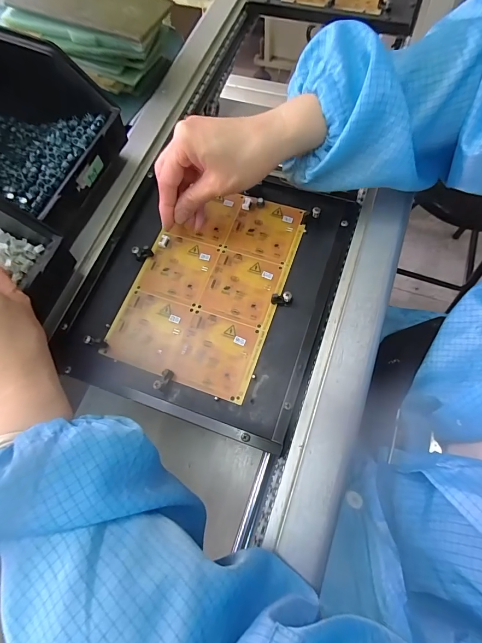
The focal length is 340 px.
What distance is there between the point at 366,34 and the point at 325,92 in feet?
0.162

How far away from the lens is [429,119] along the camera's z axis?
27.3 cm

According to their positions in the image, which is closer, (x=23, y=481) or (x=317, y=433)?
(x=23, y=481)

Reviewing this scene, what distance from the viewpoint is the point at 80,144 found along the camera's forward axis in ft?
1.112

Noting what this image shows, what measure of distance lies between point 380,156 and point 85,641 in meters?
0.356

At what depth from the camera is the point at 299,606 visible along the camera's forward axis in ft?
0.686

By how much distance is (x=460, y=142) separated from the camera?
0.909ft

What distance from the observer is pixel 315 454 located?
0.266 m

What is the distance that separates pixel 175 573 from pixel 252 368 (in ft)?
0.530

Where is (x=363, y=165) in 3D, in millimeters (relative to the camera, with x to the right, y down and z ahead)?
(104, -132, 287)

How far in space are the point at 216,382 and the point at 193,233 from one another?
0.160 meters

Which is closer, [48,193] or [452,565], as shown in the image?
[452,565]

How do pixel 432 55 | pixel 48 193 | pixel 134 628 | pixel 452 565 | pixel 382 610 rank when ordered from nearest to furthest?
pixel 134 628 < pixel 452 565 < pixel 432 55 < pixel 48 193 < pixel 382 610

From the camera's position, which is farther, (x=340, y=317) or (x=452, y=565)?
(x=340, y=317)

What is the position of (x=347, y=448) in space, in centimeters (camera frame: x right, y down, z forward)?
(8.5, 10.1, 26.9)

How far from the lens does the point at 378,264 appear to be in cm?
33.0

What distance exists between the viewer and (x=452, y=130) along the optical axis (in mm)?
281

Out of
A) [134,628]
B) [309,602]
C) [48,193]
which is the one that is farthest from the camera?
[48,193]

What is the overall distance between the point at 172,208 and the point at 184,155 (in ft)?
0.168

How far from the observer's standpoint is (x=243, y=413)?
0.951ft

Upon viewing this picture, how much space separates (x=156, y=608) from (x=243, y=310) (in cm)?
22.3

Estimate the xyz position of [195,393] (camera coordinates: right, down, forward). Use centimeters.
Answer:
(-4.0, 6.4, 29.8)

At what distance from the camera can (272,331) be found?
0.315m
